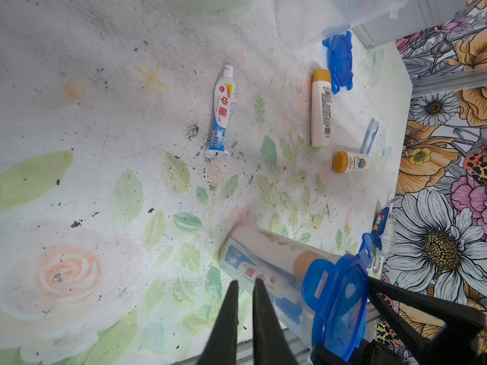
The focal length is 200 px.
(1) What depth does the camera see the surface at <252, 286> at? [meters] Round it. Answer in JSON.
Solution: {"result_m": 0.22}
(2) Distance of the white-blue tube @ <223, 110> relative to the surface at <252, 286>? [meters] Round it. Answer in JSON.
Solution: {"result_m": 0.18}
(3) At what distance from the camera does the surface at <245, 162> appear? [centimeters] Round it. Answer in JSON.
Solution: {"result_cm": 28}
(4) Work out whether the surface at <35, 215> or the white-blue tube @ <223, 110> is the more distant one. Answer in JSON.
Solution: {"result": "white-blue tube @ <223, 110>"}
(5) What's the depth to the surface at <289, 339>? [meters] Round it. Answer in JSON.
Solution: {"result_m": 0.38}
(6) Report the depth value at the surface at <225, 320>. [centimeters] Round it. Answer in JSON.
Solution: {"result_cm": 7}
